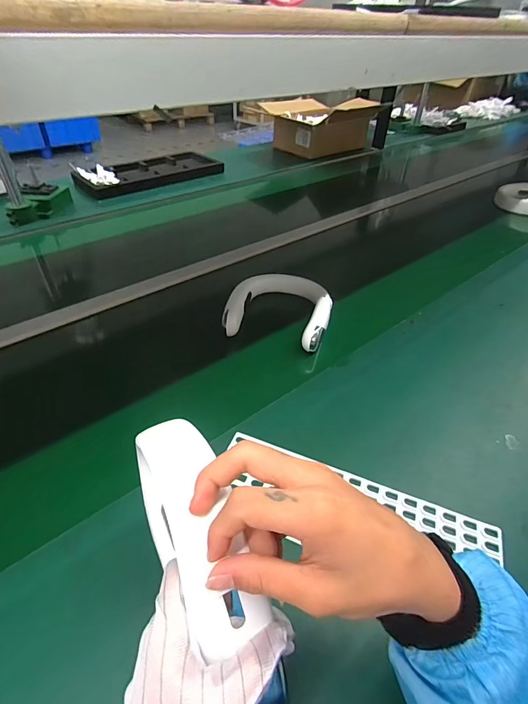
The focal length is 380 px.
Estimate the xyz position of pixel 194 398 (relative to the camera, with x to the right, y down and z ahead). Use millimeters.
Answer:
(-117, 77, 633)

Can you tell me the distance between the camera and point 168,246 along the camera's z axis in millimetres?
1509

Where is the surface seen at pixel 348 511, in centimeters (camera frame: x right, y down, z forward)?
(4.3, 8.3, 19.6)

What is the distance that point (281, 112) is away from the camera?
5.384 feet

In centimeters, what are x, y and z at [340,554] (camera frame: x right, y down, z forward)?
(3.8, 10.0, 18.8)

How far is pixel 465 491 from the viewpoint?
494 millimetres

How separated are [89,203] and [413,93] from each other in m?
1.95

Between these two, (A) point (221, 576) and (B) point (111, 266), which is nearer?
(A) point (221, 576)

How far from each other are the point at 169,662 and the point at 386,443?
0.42 metres

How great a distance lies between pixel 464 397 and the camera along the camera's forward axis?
1.999 ft

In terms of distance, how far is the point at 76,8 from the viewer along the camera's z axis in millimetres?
207

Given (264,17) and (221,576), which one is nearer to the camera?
(221,576)

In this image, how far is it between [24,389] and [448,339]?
1.38m

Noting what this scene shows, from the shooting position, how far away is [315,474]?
212 millimetres

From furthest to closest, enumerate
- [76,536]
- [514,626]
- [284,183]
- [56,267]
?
[284,183], [56,267], [76,536], [514,626]

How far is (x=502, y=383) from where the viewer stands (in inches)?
24.92

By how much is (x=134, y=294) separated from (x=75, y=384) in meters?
0.80

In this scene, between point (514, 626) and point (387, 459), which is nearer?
point (514, 626)

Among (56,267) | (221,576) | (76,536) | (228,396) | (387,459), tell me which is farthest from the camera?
(56,267)

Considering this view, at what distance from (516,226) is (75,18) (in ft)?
4.62

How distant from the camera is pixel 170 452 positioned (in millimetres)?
281

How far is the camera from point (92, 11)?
0.696 feet

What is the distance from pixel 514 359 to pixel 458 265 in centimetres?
46.9
